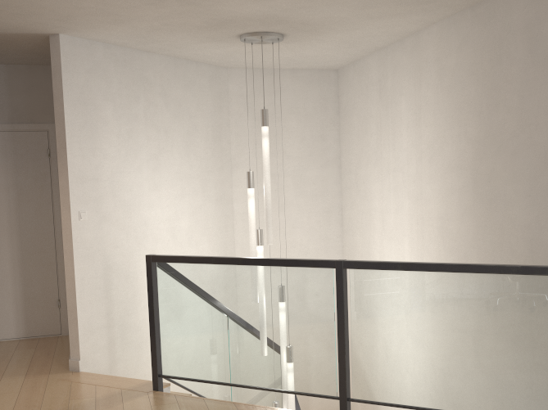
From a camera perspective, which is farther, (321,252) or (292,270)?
(321,252)

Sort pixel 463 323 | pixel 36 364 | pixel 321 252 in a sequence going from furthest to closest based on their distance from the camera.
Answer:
pixel 321 252, pixel 36 364, pixel 463 323

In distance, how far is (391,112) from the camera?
21.9 ft

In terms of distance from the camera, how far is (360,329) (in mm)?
4457

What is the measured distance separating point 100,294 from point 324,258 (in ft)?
9.20

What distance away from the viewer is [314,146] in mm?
8056

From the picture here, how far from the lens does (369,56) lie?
713 cm

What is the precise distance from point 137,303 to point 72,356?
0.78 meters

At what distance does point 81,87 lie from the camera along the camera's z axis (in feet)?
19.9

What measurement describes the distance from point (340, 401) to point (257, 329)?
0.75 meters

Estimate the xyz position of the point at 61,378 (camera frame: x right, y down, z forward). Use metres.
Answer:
(-1.68, 1.37, 5.81)

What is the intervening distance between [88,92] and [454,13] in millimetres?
2985

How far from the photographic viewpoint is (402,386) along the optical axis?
14.2 feet

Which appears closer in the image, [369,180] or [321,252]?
[369,180]

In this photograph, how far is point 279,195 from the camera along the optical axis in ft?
26.2

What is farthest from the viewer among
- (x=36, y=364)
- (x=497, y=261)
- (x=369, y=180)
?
(x=369, y=180)

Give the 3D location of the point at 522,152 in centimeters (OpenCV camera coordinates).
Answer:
(159, -34, 458)

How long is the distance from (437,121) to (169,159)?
8.56 feet

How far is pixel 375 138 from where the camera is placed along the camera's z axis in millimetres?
7062

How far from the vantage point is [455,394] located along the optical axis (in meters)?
4.15

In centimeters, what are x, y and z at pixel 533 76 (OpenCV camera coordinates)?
(160, -80, 444)

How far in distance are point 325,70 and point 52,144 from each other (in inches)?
117
